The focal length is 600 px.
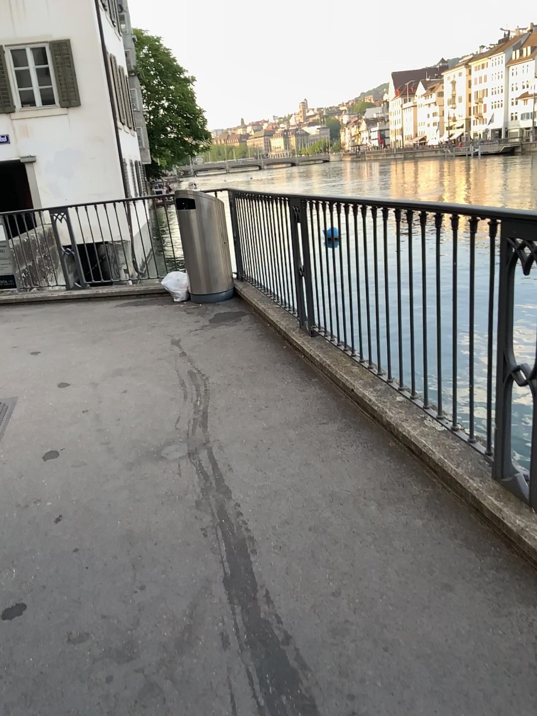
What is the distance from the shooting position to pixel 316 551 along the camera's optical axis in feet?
7.21

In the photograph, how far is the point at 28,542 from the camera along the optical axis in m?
2.42

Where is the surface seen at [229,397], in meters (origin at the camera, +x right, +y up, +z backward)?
(-0.25, -0.25, -3.68)

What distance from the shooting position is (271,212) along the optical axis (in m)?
4.74

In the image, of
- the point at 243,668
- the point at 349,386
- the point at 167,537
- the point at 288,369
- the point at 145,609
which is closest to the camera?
the point at 243,668

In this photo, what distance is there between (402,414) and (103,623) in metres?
1.71

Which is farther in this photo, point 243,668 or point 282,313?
point 282,313

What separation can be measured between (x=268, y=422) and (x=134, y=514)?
99 centimetres

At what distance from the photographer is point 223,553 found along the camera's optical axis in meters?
2.24

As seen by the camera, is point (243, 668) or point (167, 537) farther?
point (167, 537)

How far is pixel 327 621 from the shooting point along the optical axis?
6.12 feet

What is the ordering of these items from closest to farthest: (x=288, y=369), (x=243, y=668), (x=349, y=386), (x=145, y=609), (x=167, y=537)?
(x=243, y=668) → (x=145, y=609) → (x=167, y=537) → (x=349, y=386) → (x=288, y=369)

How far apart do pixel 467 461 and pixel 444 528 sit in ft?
1.01

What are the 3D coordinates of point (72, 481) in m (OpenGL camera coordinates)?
(-0.95, -0.60, -2.87)

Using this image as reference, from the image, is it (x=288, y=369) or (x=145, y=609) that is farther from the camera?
(x=288, y=369)

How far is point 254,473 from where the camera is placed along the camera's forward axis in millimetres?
2779

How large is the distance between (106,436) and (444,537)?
76.2 inches

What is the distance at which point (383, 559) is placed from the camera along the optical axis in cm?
211

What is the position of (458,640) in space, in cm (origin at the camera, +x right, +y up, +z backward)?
(55, -83, -174)

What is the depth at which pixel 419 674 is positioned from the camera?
1642 millimetres

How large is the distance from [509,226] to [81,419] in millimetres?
2659

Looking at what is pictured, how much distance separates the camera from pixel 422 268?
8.00ft

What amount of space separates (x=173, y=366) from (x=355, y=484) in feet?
6.92
